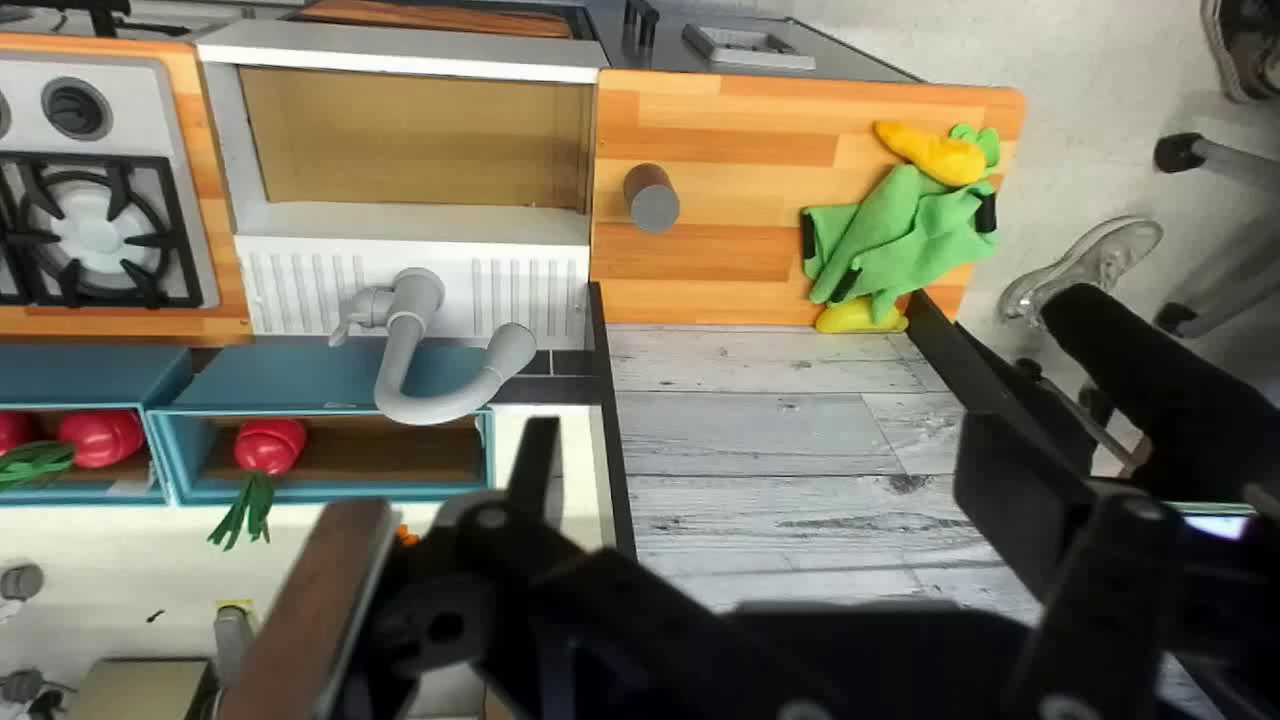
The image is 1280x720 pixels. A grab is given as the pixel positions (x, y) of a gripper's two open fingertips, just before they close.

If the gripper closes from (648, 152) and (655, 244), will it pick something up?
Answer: Yes

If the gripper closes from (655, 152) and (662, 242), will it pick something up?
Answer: Yes

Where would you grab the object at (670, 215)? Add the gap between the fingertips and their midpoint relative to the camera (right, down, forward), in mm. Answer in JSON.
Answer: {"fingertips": [[618, 208], [686, 190]], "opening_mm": 62, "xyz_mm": [11, -142, 643]}

